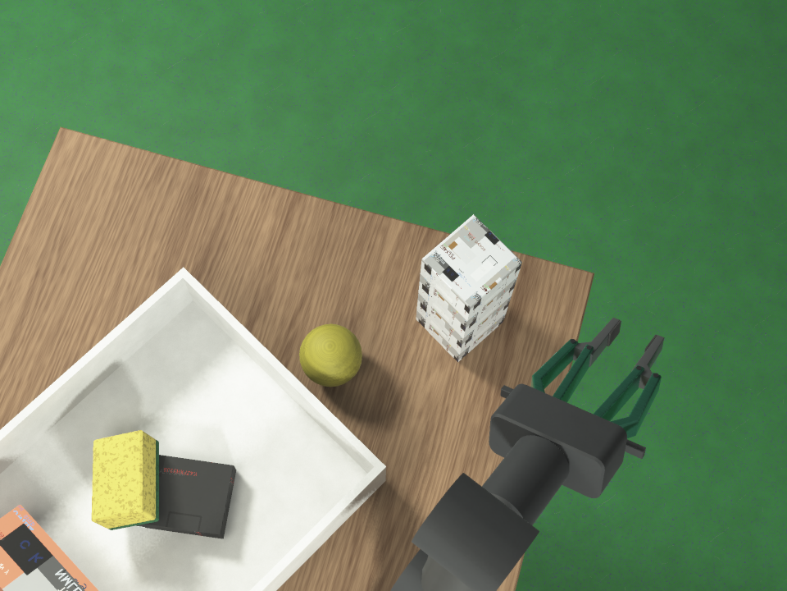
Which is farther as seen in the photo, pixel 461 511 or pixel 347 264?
pixel 347 264

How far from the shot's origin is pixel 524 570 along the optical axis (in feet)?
6.092

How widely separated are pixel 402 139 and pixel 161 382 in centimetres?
94.6

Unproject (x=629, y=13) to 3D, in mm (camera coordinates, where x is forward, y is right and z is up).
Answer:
(2199, 438, 523)

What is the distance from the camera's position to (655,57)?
216.8cm

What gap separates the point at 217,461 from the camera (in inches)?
49.17

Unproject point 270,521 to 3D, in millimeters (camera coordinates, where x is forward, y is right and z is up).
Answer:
(1229, -128, -234)

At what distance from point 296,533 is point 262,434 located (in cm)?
11.1

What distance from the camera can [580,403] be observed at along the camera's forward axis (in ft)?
6.393

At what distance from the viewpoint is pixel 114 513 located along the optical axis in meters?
1.164

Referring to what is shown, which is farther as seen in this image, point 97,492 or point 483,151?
point 483,151

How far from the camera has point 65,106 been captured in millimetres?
2119

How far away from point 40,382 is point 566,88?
120.4 centimetres

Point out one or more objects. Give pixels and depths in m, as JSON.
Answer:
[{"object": "ball", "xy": [330, 355], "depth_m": 1.224}, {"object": "box", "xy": [466, 287], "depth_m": 1.125}]

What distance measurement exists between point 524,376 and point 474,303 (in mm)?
197

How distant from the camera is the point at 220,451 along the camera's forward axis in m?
1.252

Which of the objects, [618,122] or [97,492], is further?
[618,122]

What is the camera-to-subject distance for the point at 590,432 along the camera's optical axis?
89.7cm
